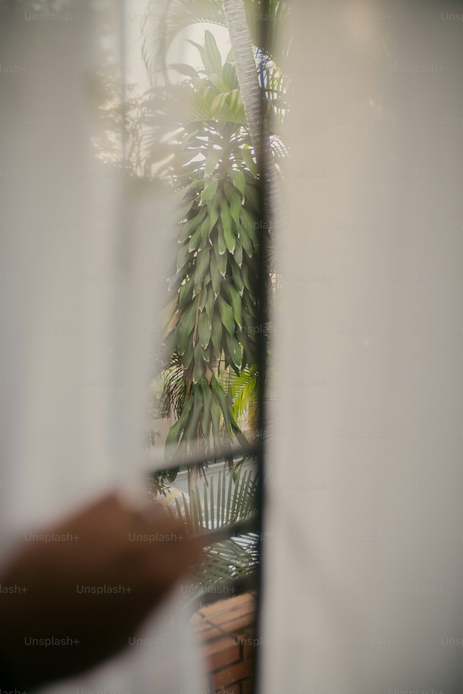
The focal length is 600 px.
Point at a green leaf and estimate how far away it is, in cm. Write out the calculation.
Pixel: (221, 402)
Opposite edges: (213, 375), (230, 435)
Size in the image = sqrt((230 - 213)^2 + (435 - 375)^2) = 62 px
Real size ≈ 28.0 cm
Distance from the camera = focal length * real size / size in the image = 600 * 28.0 / 62 = 271.0 cm
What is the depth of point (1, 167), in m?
2.413
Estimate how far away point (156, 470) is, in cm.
258.5
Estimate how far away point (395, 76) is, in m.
2.712
